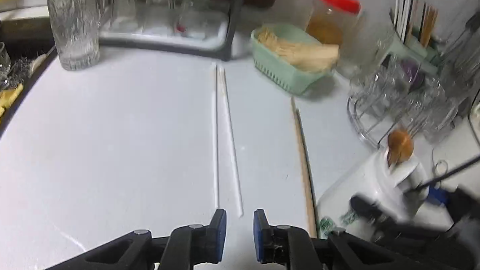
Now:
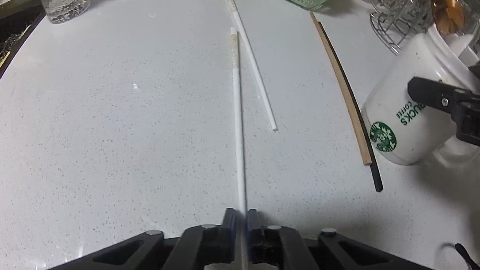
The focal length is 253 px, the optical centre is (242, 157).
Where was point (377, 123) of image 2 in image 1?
[326, 217]
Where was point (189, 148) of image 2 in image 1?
[174, 225]
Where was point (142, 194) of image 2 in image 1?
hidden
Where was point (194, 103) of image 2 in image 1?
[182, 186]
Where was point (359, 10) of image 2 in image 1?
[340, 92]
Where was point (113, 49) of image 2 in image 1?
[117, 117]
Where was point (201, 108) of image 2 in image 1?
[186, 191]
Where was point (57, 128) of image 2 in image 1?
[68, 186]
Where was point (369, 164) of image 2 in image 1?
hidden
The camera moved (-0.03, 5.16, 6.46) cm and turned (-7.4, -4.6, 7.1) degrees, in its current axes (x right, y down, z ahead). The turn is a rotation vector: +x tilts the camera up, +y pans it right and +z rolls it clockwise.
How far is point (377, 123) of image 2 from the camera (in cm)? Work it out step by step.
Same point in image 1: (326, 217)
Lens distortion: too large to triangulate
Depth ≈ 20.9 cm
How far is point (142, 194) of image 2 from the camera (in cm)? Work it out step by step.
Same point in image 1: hidden, so can't triangulate
Depth ≈ 17.9 cm
